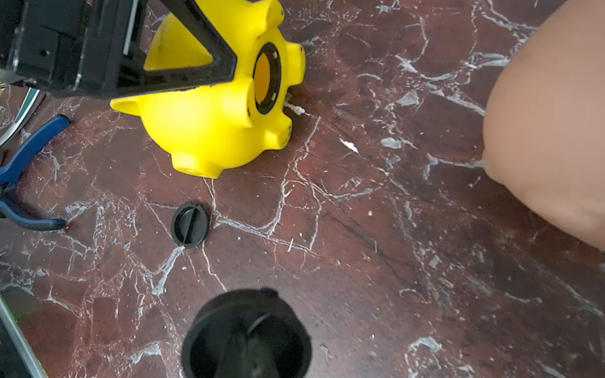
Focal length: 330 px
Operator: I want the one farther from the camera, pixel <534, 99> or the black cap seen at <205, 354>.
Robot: Pixel <534, 99>.
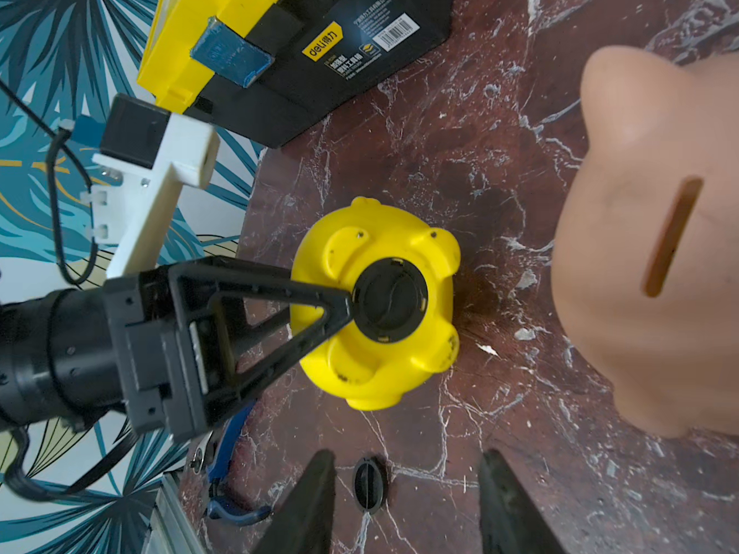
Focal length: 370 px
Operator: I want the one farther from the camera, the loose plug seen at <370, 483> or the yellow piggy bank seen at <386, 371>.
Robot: The loose plug.
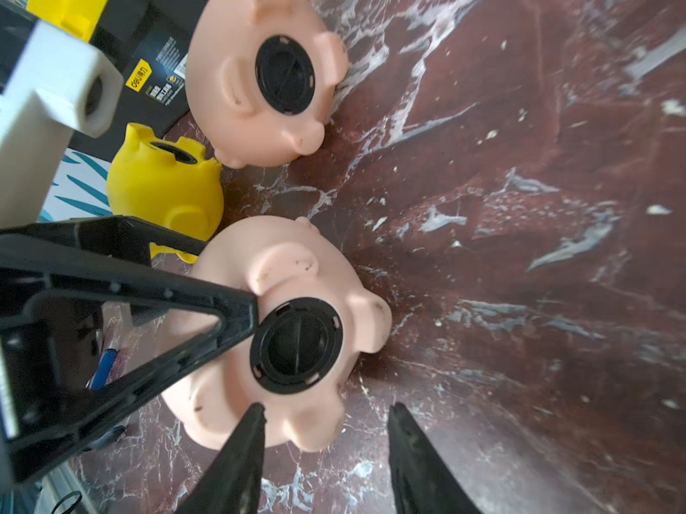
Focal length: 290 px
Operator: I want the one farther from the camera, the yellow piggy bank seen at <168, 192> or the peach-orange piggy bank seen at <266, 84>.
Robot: The yellow piggy bank.
